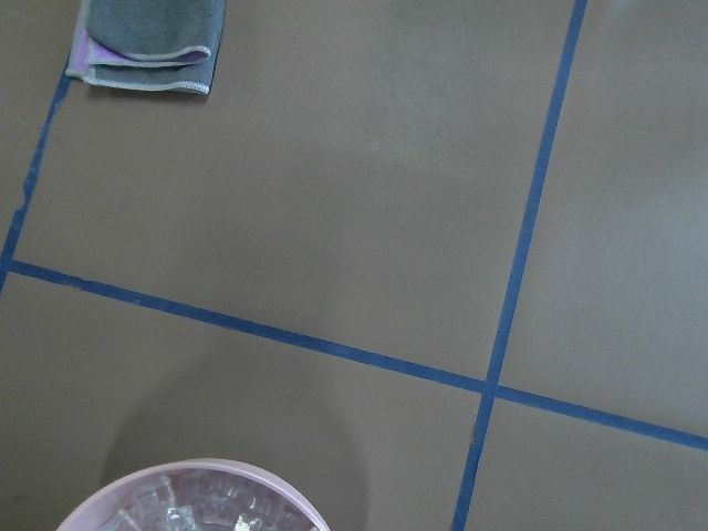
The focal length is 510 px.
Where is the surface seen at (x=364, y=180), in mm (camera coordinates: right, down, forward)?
(7, -68, 422)

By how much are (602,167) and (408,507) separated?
316 mm

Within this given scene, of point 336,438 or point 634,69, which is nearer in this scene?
point 336,438

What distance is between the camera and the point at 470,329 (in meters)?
0.411

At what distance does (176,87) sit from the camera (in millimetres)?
414

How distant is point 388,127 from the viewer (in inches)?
16.79

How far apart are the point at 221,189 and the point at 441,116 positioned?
192mm

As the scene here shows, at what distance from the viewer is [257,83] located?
42.9 centimetres

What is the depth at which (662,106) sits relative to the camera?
1.410 feet

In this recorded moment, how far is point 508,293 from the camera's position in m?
0.414

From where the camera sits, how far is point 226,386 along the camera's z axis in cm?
40.4

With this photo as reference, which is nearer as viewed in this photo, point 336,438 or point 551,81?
point 336,438

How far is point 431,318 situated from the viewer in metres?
0.411

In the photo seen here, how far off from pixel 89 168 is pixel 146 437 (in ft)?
0.729

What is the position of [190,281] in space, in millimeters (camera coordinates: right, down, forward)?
(-133, 14, 413)

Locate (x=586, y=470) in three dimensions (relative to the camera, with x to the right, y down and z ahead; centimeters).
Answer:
(18.2, 16.2, 40.1)

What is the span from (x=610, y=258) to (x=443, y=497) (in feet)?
0.766

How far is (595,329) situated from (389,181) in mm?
204

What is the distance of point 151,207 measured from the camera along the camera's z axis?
1.371 feet

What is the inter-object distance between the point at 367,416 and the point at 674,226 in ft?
0.967
